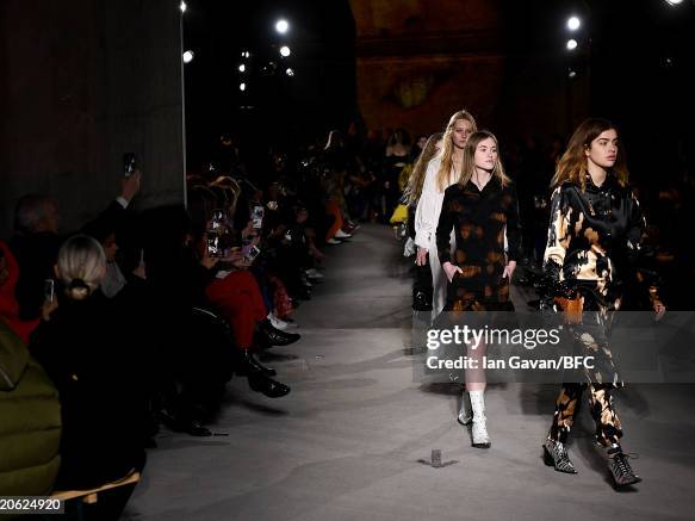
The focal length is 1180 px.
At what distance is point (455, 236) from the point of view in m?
7.06

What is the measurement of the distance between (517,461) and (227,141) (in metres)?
8.46

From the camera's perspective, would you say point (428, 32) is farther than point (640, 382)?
Yes

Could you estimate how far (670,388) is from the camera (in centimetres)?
817

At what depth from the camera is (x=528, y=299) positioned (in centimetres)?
1215

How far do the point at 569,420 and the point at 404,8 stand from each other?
62.7 feet

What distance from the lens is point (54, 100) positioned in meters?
8.00

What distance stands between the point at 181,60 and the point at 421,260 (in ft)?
11.5

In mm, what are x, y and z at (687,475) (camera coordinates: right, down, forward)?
(1756, 1109, 6091)

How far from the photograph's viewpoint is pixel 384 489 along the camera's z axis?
589 cm

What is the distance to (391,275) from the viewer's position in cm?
1366

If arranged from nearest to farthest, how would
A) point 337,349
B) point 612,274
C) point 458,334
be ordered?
1. point 612,274
2. point 458,334
3. point 337,349

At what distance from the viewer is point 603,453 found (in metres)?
6.50

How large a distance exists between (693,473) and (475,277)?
1.69 m

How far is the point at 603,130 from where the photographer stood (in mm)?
6020

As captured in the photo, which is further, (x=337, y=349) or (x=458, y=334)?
(x=337, y=349)

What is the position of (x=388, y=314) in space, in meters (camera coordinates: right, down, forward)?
(0.40, 0.52, 11.48)

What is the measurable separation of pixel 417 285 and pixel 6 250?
464cm

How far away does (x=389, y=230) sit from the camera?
18125mm

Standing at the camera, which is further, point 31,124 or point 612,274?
point 31,124

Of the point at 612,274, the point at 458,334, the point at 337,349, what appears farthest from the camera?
the point at 337,349

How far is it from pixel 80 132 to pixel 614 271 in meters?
4.17

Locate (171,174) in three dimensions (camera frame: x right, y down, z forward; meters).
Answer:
(-1.56, -0.76, 10.44)
